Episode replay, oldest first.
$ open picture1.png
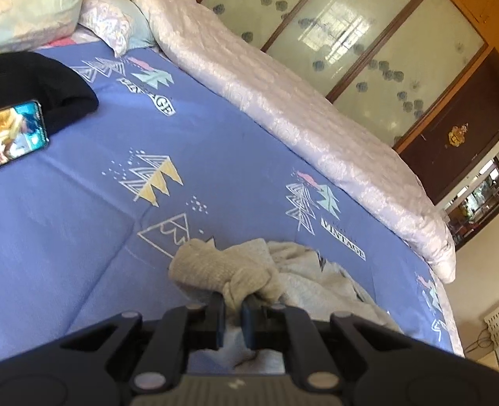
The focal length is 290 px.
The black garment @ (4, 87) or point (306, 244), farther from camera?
Point (306, 244) is further away.
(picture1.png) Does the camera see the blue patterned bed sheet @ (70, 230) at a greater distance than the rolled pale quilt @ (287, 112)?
nope
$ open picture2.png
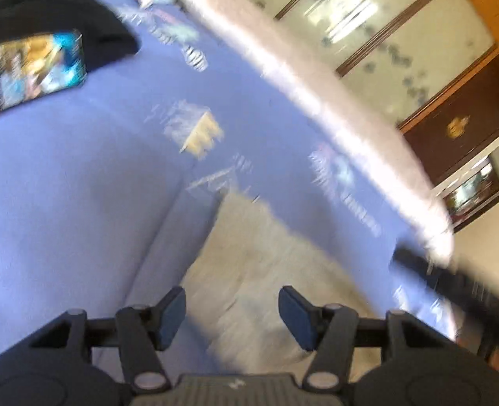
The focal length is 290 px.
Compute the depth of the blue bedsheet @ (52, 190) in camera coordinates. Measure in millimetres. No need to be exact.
The depth is 192 millimeters.
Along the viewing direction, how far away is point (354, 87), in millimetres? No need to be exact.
The camera is 2043 millimeters from point (354, 87).
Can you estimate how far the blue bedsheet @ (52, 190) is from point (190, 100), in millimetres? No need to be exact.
About 295 millimeters apart.
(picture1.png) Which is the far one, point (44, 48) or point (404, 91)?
Point (404, 91).
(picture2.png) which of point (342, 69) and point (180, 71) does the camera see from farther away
Farther: point (342, 69)
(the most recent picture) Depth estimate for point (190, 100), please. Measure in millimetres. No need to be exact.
437 millimeters or so.
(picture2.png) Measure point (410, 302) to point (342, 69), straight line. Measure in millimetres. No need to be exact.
Approximately 1903 millimeters.
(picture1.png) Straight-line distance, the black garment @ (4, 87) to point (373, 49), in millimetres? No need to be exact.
Straight line: 2242 millimeters.
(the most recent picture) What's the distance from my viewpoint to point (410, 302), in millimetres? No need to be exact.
Depth: 604 millimeters.
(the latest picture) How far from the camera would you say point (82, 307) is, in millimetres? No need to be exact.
Estimated at 159 millimeters.
